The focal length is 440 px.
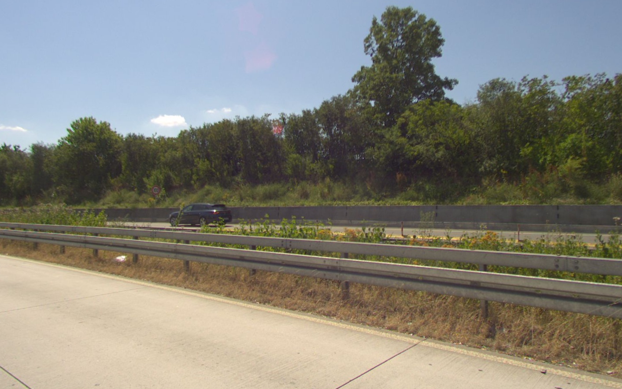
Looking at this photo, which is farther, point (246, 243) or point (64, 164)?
point (64, 164)

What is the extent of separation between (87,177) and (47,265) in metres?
36.1

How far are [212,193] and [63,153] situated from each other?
22.2 meters

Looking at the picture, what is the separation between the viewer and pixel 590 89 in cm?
2244

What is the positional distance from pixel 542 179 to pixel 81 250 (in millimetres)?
18728

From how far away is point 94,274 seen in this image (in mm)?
9213

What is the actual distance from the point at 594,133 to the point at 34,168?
53935mm

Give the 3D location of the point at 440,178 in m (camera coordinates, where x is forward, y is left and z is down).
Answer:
(24.05, -6.98, -0.86)

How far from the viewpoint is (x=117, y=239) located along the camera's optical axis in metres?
12.2

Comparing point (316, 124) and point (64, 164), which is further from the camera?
point (64, 164)

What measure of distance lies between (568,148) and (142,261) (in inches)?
748

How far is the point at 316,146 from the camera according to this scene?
103 feet

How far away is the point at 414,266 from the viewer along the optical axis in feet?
22.0

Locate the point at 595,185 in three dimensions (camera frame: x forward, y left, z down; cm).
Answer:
(1918, -1208, -38)

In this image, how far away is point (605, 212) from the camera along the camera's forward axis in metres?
17.8

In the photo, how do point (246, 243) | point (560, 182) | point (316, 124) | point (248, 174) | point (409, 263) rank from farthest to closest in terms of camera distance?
point (248, 174), point (316, 124), point (560, 182), point (246, 243), point (409, 263)

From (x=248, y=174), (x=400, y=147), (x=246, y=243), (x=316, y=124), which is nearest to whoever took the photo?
(x=246, y=243)

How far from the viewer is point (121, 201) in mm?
38731

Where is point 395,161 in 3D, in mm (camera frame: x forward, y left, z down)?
(25452, -4823, -1871)

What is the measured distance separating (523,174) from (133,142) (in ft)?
110

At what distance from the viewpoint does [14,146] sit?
6005cm

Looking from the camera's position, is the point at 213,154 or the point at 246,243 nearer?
the point at 246,243

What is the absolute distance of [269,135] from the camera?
34586 millimetres
